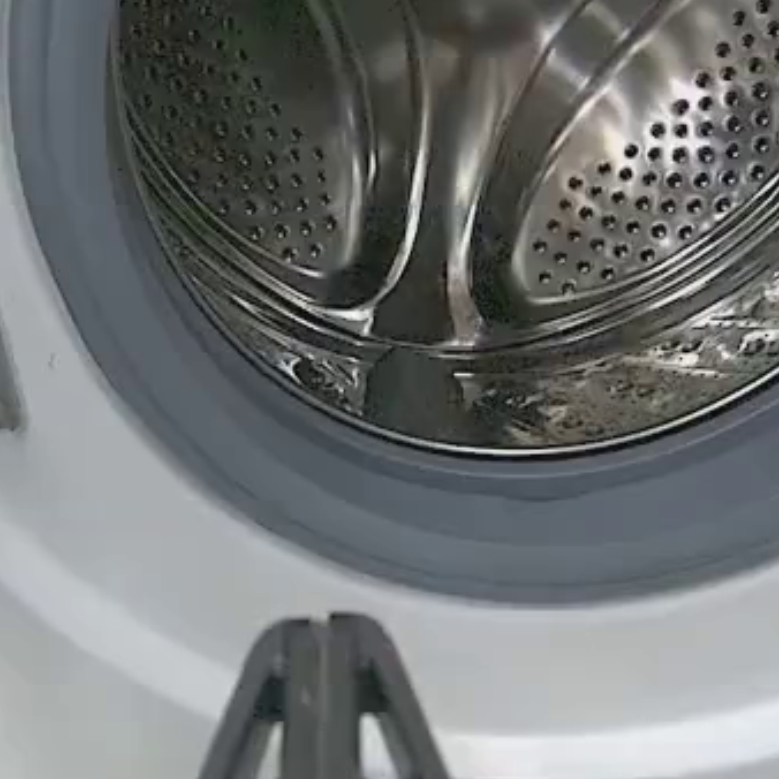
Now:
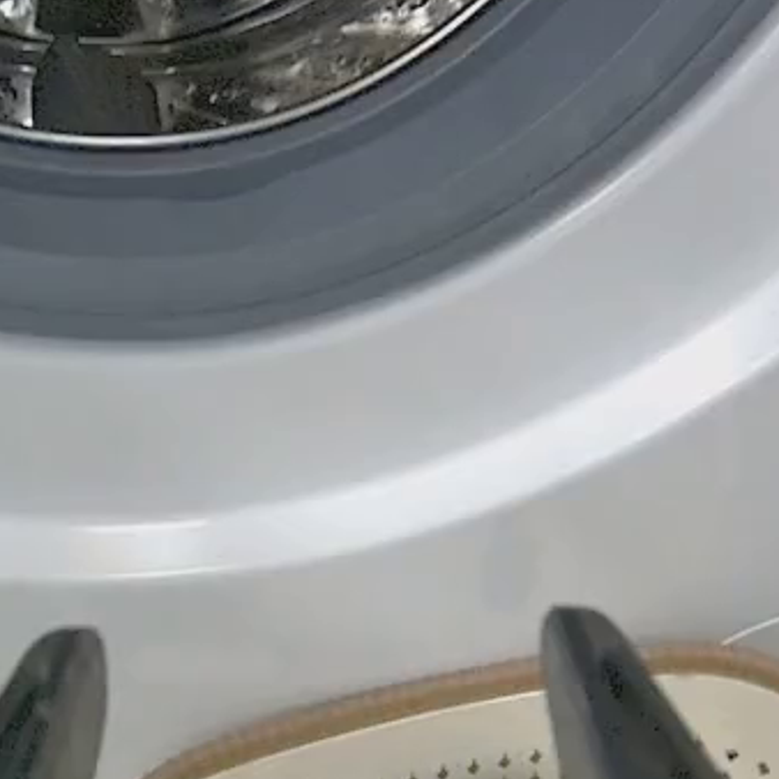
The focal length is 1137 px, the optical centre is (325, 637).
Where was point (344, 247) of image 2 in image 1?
[643, 557]
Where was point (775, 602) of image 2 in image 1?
out of view
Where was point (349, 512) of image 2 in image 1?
[611, 752]
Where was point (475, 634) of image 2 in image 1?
out of view
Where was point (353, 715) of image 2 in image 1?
out of view
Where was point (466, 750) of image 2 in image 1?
out of view
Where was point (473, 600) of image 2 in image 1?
out of view
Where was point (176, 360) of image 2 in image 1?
[503, 619]
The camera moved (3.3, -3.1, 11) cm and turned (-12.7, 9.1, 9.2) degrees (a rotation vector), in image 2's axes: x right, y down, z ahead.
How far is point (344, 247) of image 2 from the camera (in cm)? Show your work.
Match in image 1: (643, 557)
Lens distortion: small
Corrected for the turn = (643, 557) rotated by (12.7, -9.1, -9.2) degrees = (428, 265)
Parallax in x = 428 - 344 = 84 px
Pixels from centre = 428 - 325 = 103 px
Depth = (focal length × move right - pixels from centre × move ahead) / parallax = (1137 × 3.3 - 103 × 11) / 84 = (3752.1 - 1133) / 84 = 2619.1 / 84 = 31.2 cm
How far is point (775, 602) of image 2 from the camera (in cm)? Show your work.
Match in image 1: out of view, so can't triangulate
Estimated depth ≈ 44.0 cm
